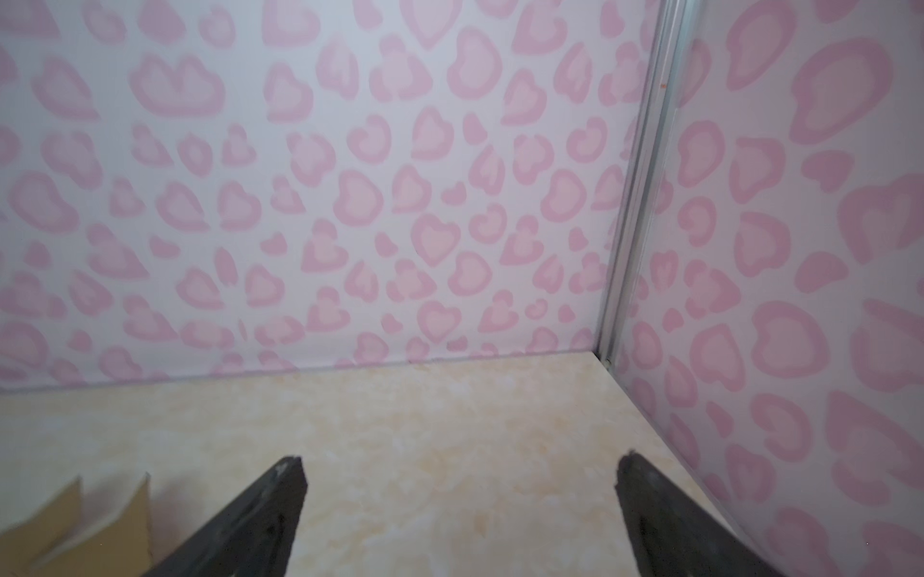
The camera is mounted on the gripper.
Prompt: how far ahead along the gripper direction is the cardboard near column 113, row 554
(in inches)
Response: 3.2

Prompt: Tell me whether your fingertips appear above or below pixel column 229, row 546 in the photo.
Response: above

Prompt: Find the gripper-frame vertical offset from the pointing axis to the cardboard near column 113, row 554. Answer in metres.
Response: down 0.213

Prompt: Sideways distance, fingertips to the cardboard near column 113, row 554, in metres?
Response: left 0.286

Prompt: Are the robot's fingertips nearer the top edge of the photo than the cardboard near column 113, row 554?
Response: yes

